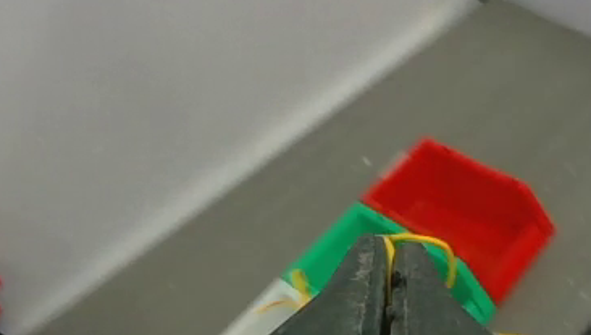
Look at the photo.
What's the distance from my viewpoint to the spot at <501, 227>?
It's about 780 mm away.
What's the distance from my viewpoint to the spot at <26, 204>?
It's about 779 mm away.
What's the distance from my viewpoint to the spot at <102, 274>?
It's about 873 mm away.
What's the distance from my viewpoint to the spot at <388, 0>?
It's about 1001 mm away.
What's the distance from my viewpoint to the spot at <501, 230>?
It's about 782 mm away.
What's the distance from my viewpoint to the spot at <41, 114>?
It's about 742 mm away.
